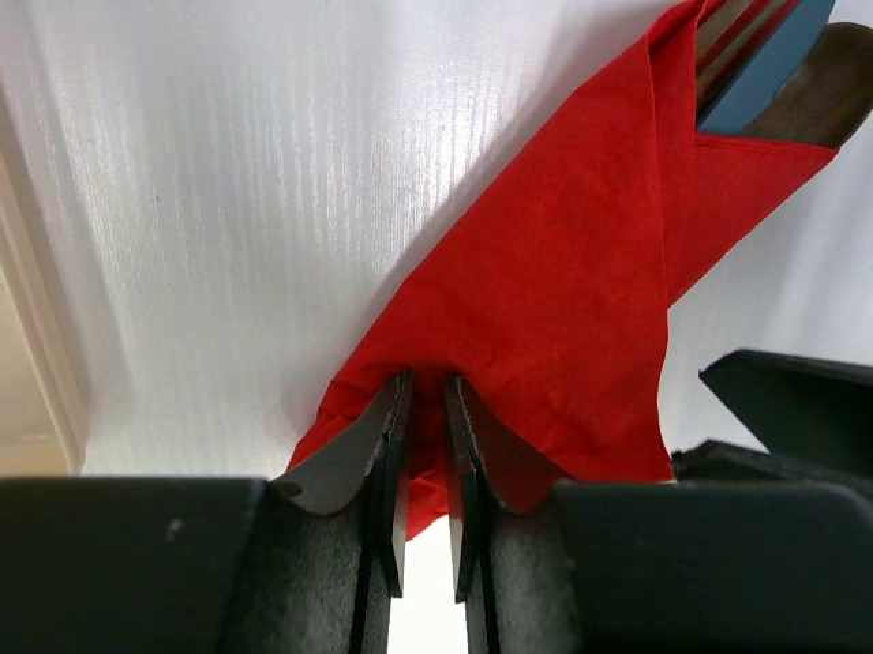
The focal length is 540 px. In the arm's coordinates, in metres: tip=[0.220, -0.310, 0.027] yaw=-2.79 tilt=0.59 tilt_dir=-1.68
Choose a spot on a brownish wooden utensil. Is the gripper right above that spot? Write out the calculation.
Brownish wooden utensil: at (823, 102)
Where the gripper would land: (425, 395)
Error right in the picture ≈ 0.109 m
Error up in the picture ≈ 0.077 m
Picture right, in the arm's axes = (cos(yaw), sin(yaw)) = (cos(-2.79), sin(-2.79)) = (-0.939, -0.344)
Picture up, in the arm's axes = (-sin(yaw), cos(yaw)) = (0.344, -0.939)
Move = error right × picture right + error up × picture up = 0.109 × (-0.939, -0.344) + 0.077 × (0.344, -0.939) = (-0.076, -0.110) m
New position = tip + move = (0.220, -0.310) + (-0.076, -0.110) = (0.144, -0.420) m
Length of the move = √((-0.076)² + (-0.110)²) = 0.134 m
Lined up (within 0.02 m)? 0.134 ≥ 0.02, so no
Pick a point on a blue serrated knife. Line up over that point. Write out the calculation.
Blue serrated knife: at (750, 91)
Where the gripper would land: (425, 395)
Error right in the picture ≈ 0.088 m
Error up in the picture ≈ 0.080 m
Picture right, in the arm's axes = (cos(yaw), sin(yaw)) = (cos(-2.79), sin(-2.79)) = (-0.939, -0.344)
Picture up, in the arm's axes = (-sin(yaw), cos(yaw)) = (0.344, -0.939)
Move = error right × picture right + error up × picture up = 0.088 × (-0.939, -0.344) + 0.080 × (0.344, -0.939) = (-0.055, -0.105) m
New position = tip + move = (0.220, -0.310) + (-0.055, -0.105) = (0.165, -0.415) m
Length of the move = √((-0.055)² + (-0.105)²) = 0.119 m
Lined up before the move (within 0.02 m)? 0.119 ≥ 0.02, so no
